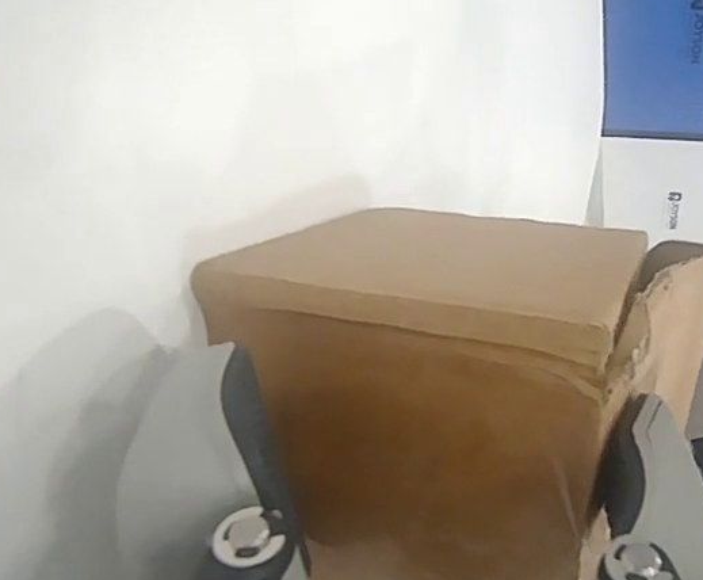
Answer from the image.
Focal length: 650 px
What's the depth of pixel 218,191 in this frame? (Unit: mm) Roughly 140 mm.
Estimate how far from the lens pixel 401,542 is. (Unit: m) Roughly 0.122 m from the viewpoint.
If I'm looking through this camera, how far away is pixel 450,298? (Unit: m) About 0.111 m.
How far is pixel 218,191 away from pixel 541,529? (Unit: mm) Best guess: 91 mm.
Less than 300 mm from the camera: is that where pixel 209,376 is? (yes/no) Yes
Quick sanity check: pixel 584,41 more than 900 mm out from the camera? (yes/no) No
